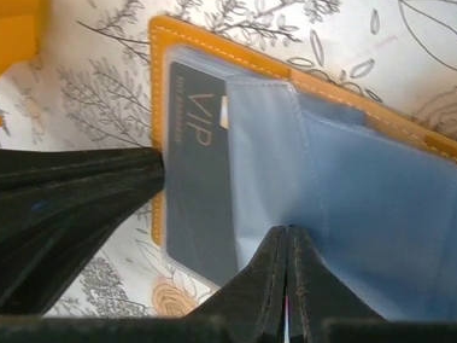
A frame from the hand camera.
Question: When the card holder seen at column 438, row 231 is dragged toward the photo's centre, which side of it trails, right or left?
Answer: right

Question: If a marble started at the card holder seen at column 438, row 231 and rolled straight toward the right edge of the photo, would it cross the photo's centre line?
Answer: no

